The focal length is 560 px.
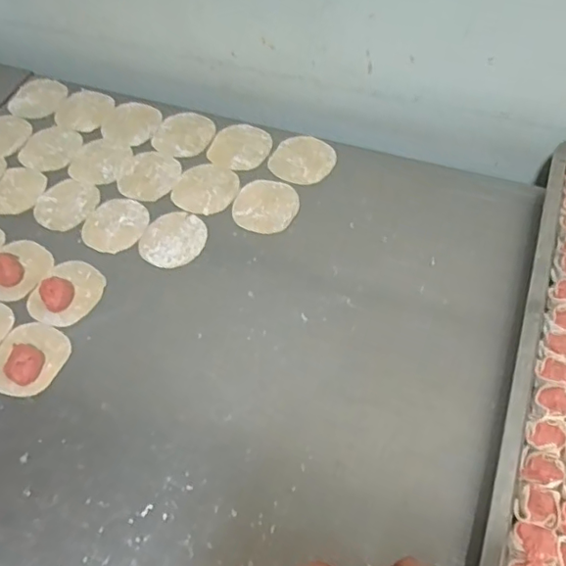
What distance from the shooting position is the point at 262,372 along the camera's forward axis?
547 millimetres

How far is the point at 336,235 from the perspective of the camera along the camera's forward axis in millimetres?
636

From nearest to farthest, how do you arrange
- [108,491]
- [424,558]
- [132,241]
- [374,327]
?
[424,558], [108,491], [374,327], [132,241]

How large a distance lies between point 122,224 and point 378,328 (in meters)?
0.320

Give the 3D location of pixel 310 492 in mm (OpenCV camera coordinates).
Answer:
(24, 181, 486)

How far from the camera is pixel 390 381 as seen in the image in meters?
0.535

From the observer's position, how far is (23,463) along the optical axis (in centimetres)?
51.6

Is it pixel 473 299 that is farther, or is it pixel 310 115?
pixel 310 115

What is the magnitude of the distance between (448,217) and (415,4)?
230 mm

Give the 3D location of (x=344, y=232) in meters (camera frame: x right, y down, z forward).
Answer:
(0.069, -0.057, 0.637)

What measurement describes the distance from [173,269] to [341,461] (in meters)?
0.274

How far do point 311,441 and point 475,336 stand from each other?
0.192 metres

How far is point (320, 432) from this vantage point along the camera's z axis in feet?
1.687

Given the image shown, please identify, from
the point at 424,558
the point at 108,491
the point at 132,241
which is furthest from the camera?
the point at 132,241

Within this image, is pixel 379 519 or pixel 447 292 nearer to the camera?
pixel 379 519

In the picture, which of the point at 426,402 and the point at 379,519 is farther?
the point at 426,402

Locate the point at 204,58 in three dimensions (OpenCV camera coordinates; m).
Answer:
(-0.103, -0.294, 0.736)

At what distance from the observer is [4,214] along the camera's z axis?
0.673 m

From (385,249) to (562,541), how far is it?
0.320 meters

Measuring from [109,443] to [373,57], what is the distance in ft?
1.660

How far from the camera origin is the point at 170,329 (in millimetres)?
584

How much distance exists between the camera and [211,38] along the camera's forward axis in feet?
2.337

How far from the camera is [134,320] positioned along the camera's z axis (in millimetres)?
592
